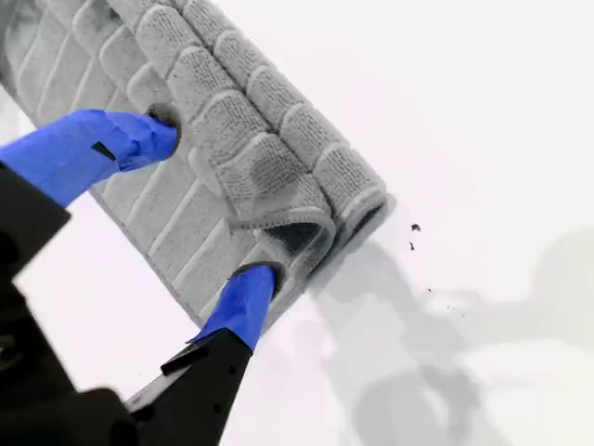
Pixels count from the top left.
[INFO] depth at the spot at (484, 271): 17 cm
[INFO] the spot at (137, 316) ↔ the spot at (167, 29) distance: 19 cm
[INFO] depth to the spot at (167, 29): 15 cm
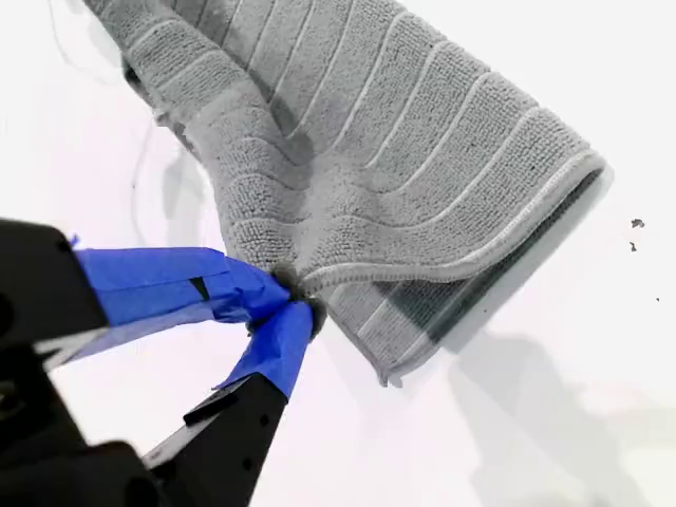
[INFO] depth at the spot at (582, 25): 18 cm
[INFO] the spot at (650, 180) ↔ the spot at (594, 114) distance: 3 cm
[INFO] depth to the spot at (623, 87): 17 cm
